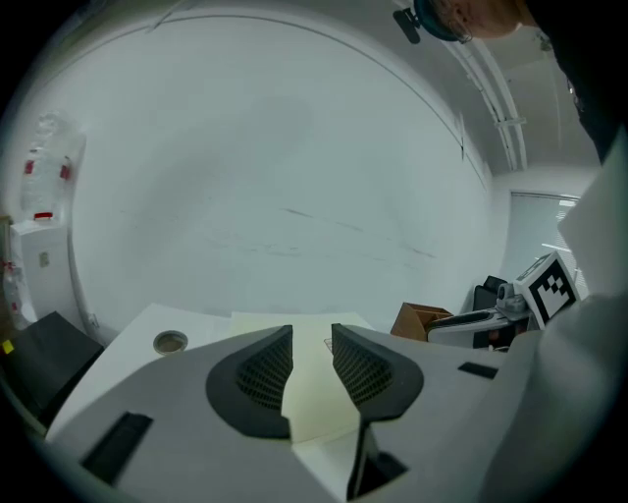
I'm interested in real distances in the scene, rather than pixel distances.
**Question:** need distance the spot at (408, 301) to the spot at (271, 258)
**Answer:** approximately 34.3 in

**Question:** Distance of the spot at (276, 211) relative to the spot at (314, 334)?
**Answer:** approximately 15.8 in

**Question:** Along the viewing direction, how far away is the spot at (215, 251)?
**Answer:** approximately 18.0 in

**Question:** Is the gap between the camera and the spot at (314, 334) smaller than 20 in?
**Answer:** yes

**Question:** Please report the distance between the lens and the spot at (339, 277).
**Answer:** approximately 24.7 in

